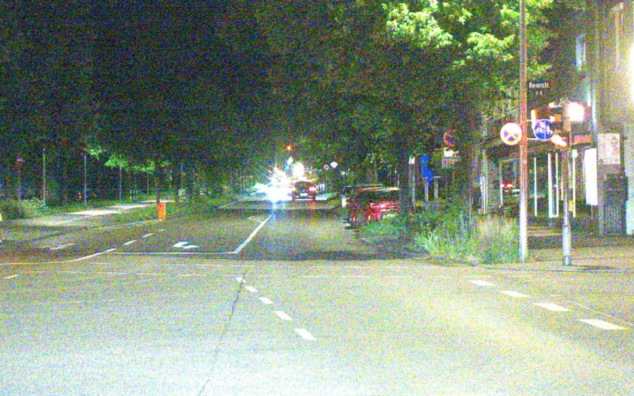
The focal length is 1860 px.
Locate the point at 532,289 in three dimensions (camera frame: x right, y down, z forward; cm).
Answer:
(326, 138, 2824)

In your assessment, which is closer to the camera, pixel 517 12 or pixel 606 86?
pixel 517 12

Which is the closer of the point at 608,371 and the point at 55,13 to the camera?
the point at 608,371

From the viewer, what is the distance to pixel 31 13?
64.5 metres

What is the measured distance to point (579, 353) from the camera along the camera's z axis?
683 inches

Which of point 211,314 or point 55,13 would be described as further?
point 55,13

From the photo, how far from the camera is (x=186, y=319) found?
69.6 ft

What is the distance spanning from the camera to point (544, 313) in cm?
2303

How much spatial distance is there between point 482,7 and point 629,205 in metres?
13.5

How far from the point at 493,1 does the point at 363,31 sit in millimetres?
3071

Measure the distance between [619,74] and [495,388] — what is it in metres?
38.2

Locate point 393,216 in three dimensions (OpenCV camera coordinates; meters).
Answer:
(2.54, 0.62, 61.92)

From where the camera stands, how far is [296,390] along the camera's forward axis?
541 inches

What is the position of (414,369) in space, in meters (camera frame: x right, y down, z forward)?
(0.81, 1.42, 15.60)

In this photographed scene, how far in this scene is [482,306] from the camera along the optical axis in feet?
79.9

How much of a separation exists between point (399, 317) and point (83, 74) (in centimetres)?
4937

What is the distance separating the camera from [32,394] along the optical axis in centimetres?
1332

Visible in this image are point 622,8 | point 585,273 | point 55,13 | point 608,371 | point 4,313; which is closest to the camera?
point 608,371

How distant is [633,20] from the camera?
164 ft

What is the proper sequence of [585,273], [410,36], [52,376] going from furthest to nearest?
[410,36]
[585,273]
[52,376]

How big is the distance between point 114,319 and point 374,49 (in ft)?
65.1

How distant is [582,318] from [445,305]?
287 cm

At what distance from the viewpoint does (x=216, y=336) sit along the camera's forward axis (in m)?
18.9
